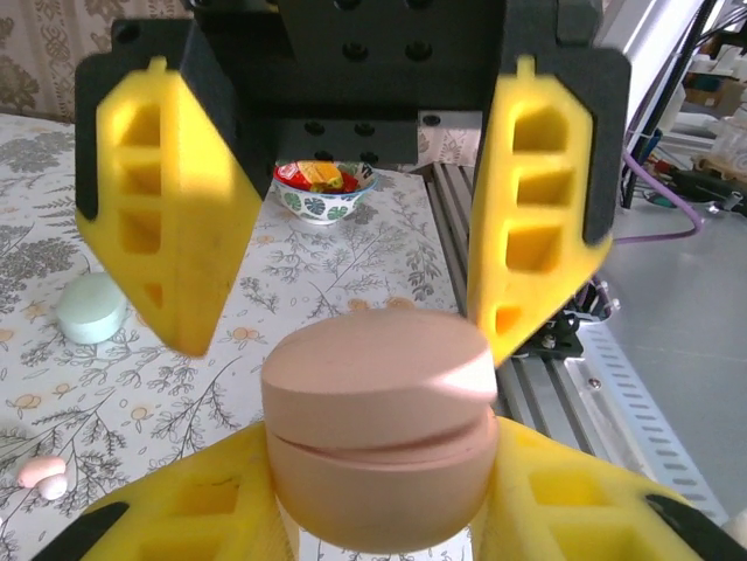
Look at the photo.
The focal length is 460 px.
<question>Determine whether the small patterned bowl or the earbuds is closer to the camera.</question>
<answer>The earbuds</answer>
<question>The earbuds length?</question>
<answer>About 2.5 cm</answer>
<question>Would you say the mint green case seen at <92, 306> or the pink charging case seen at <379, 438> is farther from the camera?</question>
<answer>The mint green case</answer>
